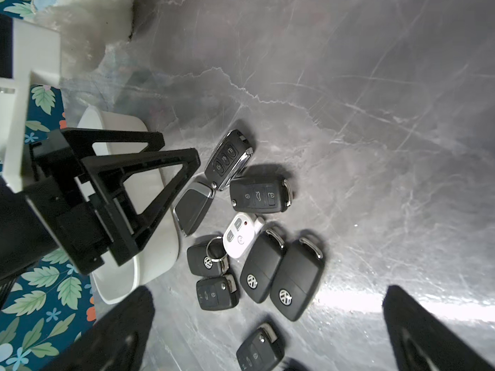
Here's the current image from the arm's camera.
1. I need to know whether the black key fob near x=301, y=266 is less than 50mm from the hand's fingertips. Answer in JSON.
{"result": false}
2. I need to know whether the small car key near x=258, y=194 is less than 280mm from the hand's fingertips. Answer in JSON.
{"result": true}
